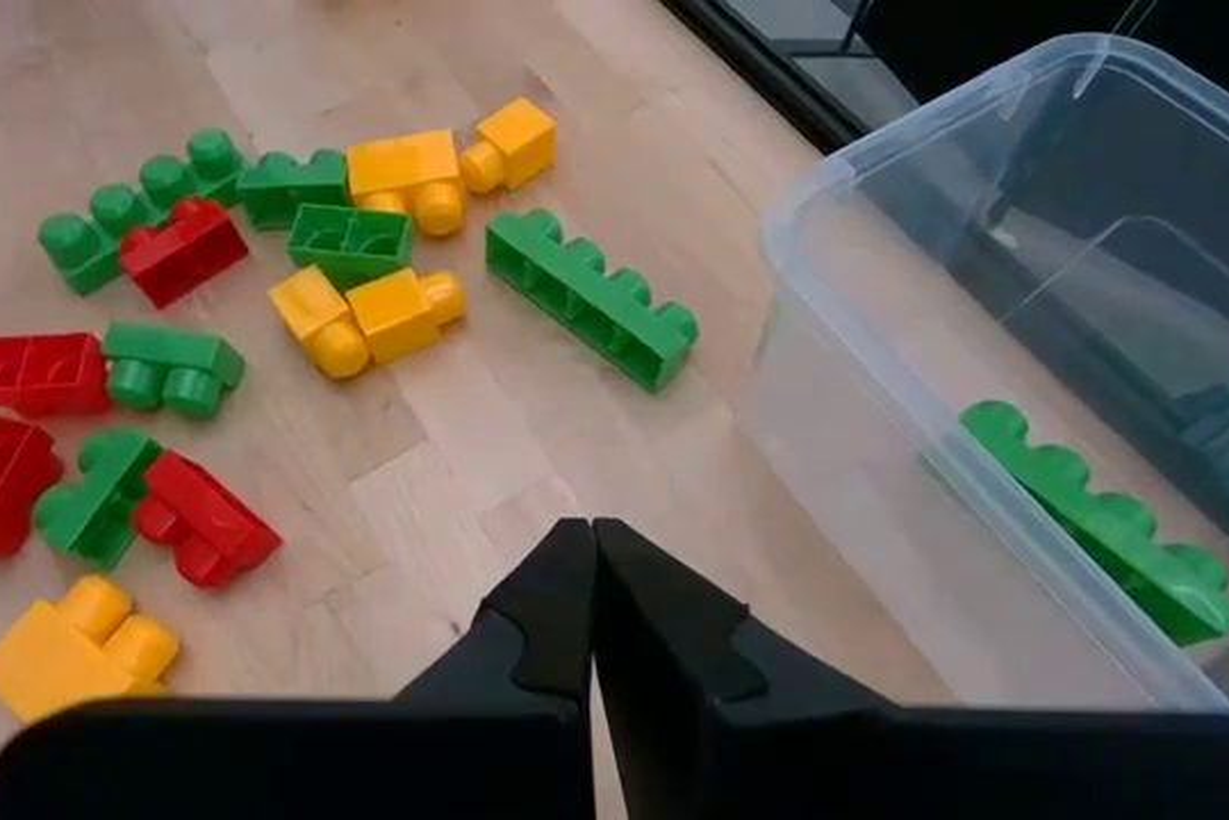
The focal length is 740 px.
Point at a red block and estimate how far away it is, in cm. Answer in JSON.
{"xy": [194, 520], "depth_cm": 33.7}
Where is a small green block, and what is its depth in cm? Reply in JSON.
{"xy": [83, 509], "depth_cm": 34.0}
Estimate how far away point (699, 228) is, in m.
0.435
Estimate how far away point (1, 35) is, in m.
0.539
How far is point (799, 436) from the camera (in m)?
0.325
